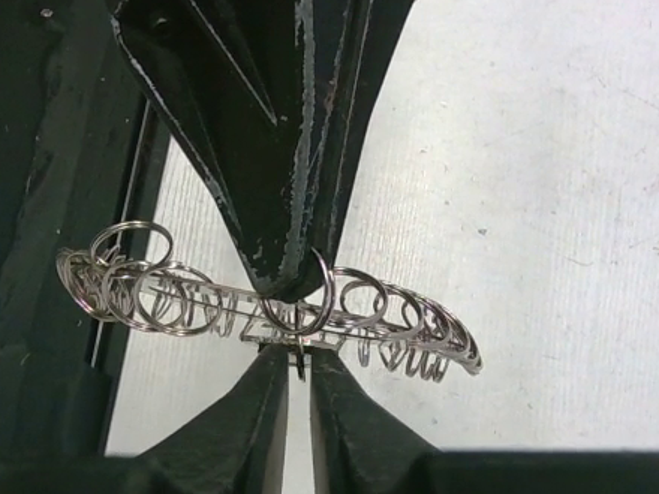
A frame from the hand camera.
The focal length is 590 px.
[request] Is pixel 610,270 nearer the camera than pixel 354,129, or is it the reverse? Reply in plain English.
[reply] Pixel 354,129 sits closer.
[request] What depth would a depth sensor at the camera report for pixel 306,211 in mm? Reply in plain English.
[reply] It's about 126 mm away.
[request] please estimate depth for pixel 99,452
I need it in mm. Reply in plain English.
[reply] Maybe 366 mm.
